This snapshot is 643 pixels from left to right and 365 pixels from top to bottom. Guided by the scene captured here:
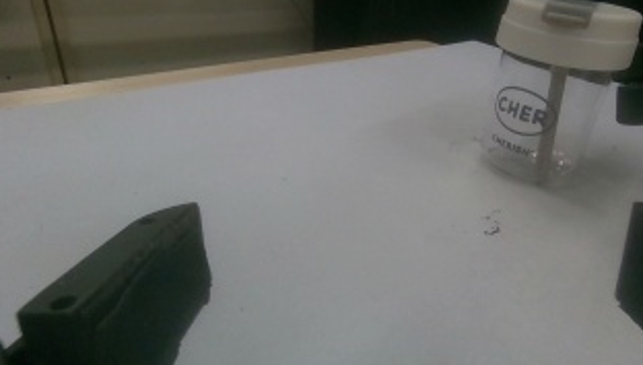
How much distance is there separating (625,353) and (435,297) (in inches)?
3.31

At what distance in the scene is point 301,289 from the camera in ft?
0.673

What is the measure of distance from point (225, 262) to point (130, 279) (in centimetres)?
15.1

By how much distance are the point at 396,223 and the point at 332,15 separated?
1.450 m

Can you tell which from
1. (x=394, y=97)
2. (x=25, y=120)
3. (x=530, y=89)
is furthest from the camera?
(x=394, y=97)

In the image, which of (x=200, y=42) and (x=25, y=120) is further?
(x=200, y=42)

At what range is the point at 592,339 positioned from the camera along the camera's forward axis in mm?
184

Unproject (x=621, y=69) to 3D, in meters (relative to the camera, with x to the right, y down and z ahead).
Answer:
(0.185, -0.070, 0.259)

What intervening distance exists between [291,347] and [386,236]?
0.089 m

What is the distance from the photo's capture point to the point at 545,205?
0.278 meters

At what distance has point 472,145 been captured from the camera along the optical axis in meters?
0.351

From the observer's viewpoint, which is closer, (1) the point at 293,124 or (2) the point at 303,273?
(2) the point at 303,273

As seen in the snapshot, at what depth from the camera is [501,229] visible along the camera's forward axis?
0.252m

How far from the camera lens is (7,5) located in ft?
4.063

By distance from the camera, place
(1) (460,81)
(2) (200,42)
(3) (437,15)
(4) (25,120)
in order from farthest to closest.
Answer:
(2) (200,42) → (3) (437,15) → (1) (460,81) → (4) (25,120)

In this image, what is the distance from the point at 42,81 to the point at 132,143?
1.266 metres

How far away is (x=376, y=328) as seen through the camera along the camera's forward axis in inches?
7.35

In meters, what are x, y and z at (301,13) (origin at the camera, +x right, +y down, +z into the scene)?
(-0.076, -0.698, 1.879)

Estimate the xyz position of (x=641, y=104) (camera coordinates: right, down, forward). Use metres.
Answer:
(0.181, -0.045, 0.235)

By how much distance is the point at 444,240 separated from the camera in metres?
0.243

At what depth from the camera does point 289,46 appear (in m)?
1.932

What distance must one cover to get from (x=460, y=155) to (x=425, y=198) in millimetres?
76
